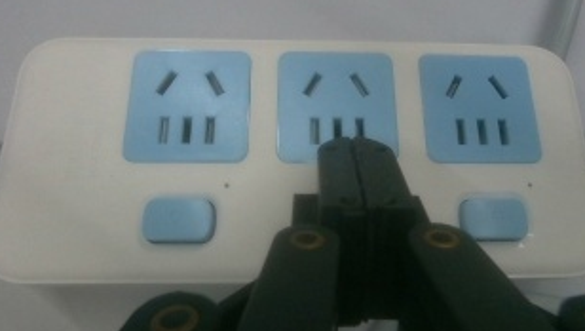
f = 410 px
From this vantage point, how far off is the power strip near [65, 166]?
114 mm.
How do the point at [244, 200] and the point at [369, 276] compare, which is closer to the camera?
The point at [369, 276].
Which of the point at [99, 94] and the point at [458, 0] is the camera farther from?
The point at [458, 0].
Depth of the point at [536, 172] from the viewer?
113 mm.
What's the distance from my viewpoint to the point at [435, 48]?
122 mm.
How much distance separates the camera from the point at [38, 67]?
122 mm.
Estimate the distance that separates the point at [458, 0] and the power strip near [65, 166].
153 mm.
